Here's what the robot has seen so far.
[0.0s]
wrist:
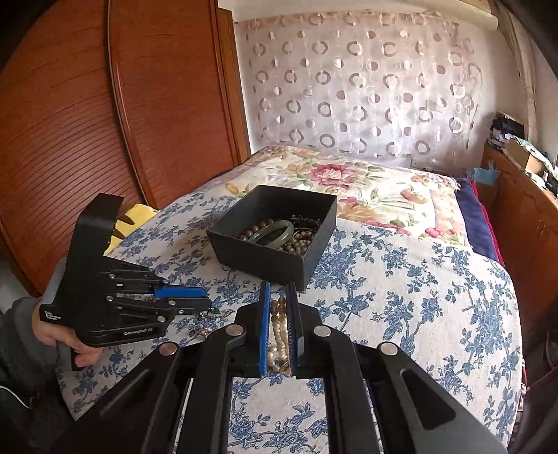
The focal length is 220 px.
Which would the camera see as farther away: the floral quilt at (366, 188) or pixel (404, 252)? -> the floral quilt at (366, 188)
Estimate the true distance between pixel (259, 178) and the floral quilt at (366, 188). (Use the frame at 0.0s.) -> about 56.0 centimetres
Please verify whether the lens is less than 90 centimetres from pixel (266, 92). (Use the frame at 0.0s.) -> nope
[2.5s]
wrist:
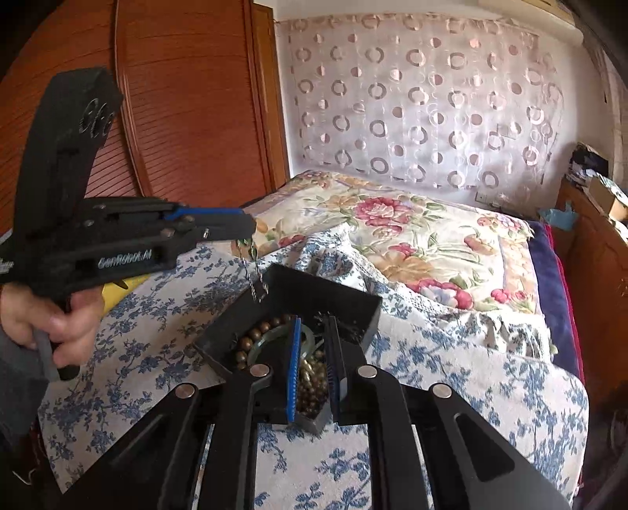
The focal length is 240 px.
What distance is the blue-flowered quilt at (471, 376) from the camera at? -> about 18.5 centimetres
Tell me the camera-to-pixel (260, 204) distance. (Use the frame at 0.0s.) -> about 33.8 centimetres
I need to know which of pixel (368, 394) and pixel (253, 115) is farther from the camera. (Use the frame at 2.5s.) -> pixel (253, 115)
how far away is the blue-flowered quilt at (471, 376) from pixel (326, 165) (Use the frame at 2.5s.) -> about 218.6 centimetres
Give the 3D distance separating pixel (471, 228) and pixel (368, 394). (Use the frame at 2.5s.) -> about 109.2 centimetres
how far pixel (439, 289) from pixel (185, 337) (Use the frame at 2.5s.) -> about 63.6 centimetres
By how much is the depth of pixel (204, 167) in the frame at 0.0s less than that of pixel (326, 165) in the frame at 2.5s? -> 92.7 centimetres
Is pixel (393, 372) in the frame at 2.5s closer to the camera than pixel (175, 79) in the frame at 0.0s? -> yep
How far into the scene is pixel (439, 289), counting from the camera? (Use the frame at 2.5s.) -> about 62.6 centimetres
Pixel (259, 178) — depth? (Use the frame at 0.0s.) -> about 112.5 centimetres
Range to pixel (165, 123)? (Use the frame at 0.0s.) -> about 85.0 centimetres
